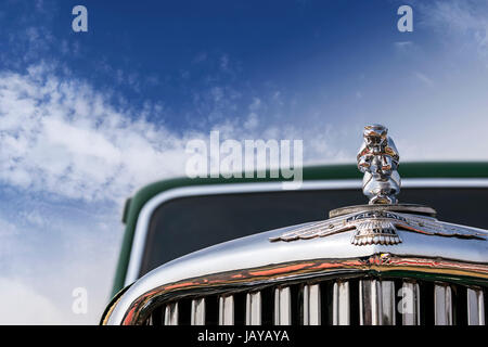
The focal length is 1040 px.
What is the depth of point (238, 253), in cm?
102.3
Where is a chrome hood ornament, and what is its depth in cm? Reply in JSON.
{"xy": [381, 203], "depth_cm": 104.1}
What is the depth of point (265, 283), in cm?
99.2
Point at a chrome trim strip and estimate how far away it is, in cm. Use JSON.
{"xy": [341, 304], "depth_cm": 96.5}
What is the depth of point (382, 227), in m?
0.98
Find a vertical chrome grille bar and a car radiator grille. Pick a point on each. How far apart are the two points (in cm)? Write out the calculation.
Vertical chrome grille bar: at (370, 303), depth ~ 95.7 cm
Car radiator grille: at (333, 304), depth ~ 96.8 cm
Difference in the image plane ~ 3.3 cm
Depth difference = 96.8 - 95.7 = 1.1 cm
Total distance = sqrt(difference in the image plane**2 + depth difference**2) = sqrt(3.3**2 + 1.1**2) = 3.5 cm
